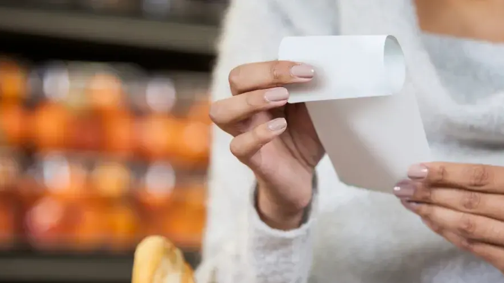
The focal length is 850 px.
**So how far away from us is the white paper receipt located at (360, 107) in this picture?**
0.703 metres

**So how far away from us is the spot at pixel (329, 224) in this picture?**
0.898 metres

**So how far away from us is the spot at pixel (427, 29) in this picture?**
0.837 metres

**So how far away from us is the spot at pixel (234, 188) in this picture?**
0.879 metres

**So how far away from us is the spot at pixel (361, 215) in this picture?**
0.886 metres

